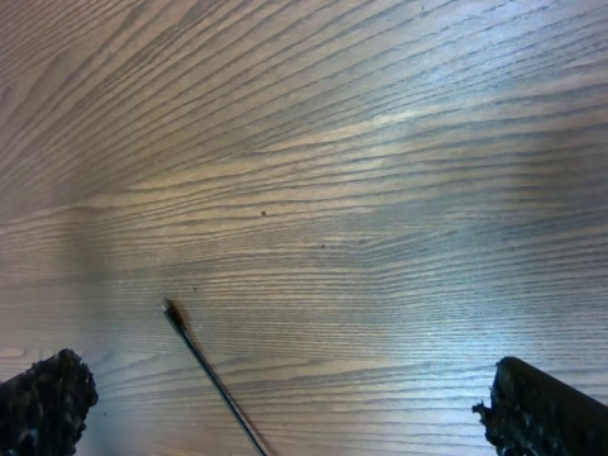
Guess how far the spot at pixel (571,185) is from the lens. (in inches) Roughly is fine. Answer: 8 inches
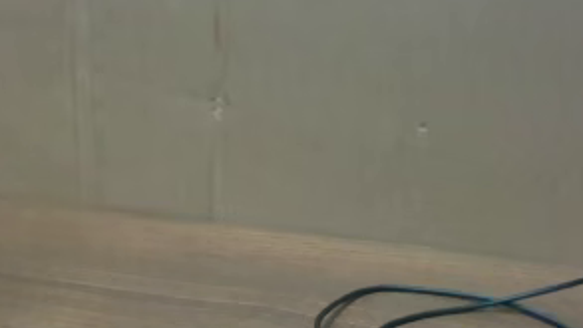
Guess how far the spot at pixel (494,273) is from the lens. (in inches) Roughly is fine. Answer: 22 inches
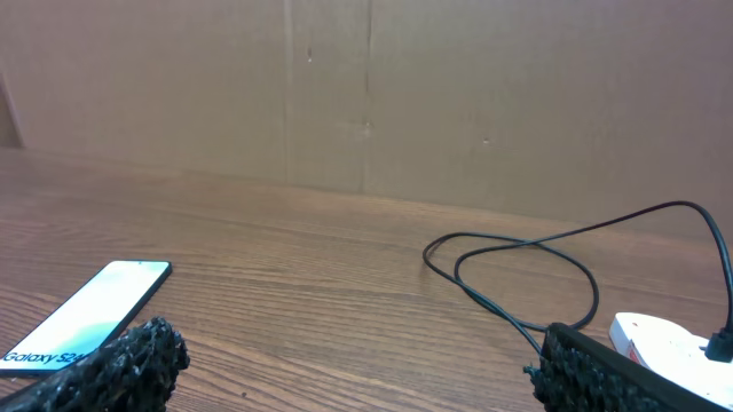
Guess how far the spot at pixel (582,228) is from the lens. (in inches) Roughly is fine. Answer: 22 inches
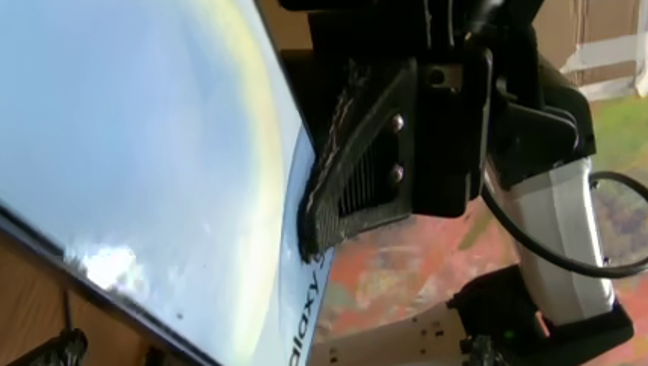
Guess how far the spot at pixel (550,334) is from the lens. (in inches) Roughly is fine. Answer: 17 inches
